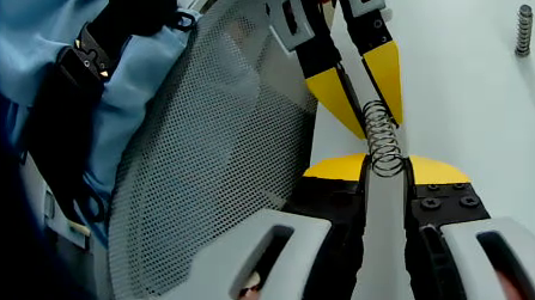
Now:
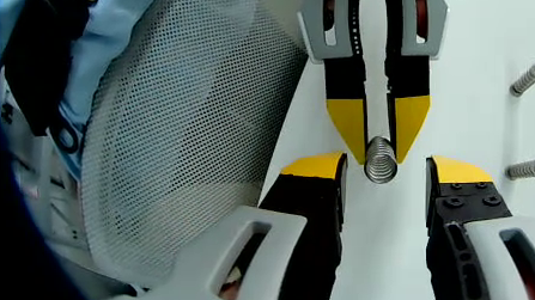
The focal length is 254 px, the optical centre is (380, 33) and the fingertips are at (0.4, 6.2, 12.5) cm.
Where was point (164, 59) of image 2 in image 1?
[179, 133]
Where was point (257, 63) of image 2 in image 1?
[270, 133]
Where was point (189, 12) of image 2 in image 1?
[196, 91]
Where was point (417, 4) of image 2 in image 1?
out of view
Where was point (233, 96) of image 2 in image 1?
[255, 164]
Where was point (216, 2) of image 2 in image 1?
[219, 82]
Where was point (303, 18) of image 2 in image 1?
[274, 28]
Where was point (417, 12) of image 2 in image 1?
out of view
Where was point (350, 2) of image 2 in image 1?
[302, 1]
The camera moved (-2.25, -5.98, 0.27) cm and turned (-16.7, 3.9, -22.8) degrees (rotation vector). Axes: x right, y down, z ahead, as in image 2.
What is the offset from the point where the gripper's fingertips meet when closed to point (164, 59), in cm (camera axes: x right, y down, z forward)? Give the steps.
In image 1: (179, 133)
Lens distortion: noticeable, but triangulation still works here
With the camera's turn undone = (179, 133) rotated by (16.7, -3.9, 22.8) degrees = (145, -30)
Shift in y = -30 - 59 = -89 px
Pixels from centre = -30 - 33 = -63 px
Depth = (focal length * move down - pixels from centre * move ahead) / shift = (254 * (-5.98) - (-63) * 0.27) / (-89) = (-1518.92 - (-17.01)) / (-89) = -1501.91 / (-89) = 16.9 cm
Right of the camera: about -19.9 cm
Down from the camera: about 2.3 cm
Offset = (right, down, depth) - fingertips = (-19.9, 2.3, 16.9) - (0.4, 6.2, 12.5) = (-20.3, -3.9, 4.4) cm
Between the fingers? no
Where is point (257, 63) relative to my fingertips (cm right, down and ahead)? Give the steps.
In image 1: (270, 133)
Lens distortion: noticeable, but triangulation still works here
With the camera's turn undone = (270, 133) rotated by (16.7, -3.9, 22.8) degrees = (239, 6)
Shift in y = 6 - 63 = -57 px
Pixels from centre = 6 - 33 = -27 px
Depth = (focal length * move down - pixels from centre * move ahead) / shift = (254 * (-5.98) - (-27) * 0.27) / (-57) = (-1518.92 - (-7.29)) / (-57) = -1511.63 / (-57) = 26.5 cm
Right of the camera: about -14.1 cm
Down from the camera: about 3.4 cm
Offset = (right, down, depth) - fingertips = (-14.1, 3.4, 26.5) - (0.4, 6.2, 12.5) = (-14.5, -2.8, 14.0) cm
Between the fingers? no
